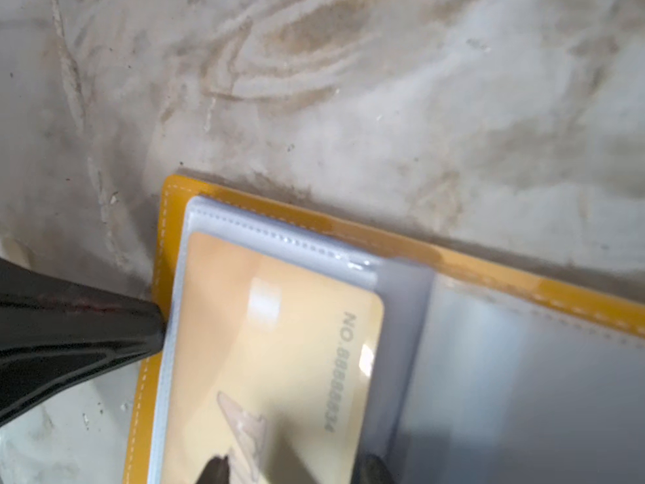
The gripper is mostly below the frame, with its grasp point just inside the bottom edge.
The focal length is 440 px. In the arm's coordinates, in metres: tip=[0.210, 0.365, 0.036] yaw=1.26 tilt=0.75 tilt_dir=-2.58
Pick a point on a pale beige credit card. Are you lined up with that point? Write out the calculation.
Pale beige credit card: pixel (279, 330)
Spot straight below the gripper: (300, 471)
Gap right in the image ≈ -0.006 m
Gap up in the image ≈ 0.029 m
Image right, in the arm's axes = (cos(yaw), sin(yaw)) = (cos(1.26), sin(1.26)) = (0.306, 0.952)
Image up, in the arm's axes = (-sin(yaw), cos(yaw)) = (-0.952, 0.306)
Move = gap right × image right + gap up × image up = -0.006 × (0.306, 0.952) + 0.029 × (-0.952, 0.306) = (-0.029, 0.003) m
Goal = tip + move = (0.210, 0.365) + (-0.029, 0.003) = (0.181, 0.368) m
Length of the move = √((-0.029)² + 0.003²) = 0.029 m
Lined up (within 0.02 m)? 0.029 ≥ 0.02, so no
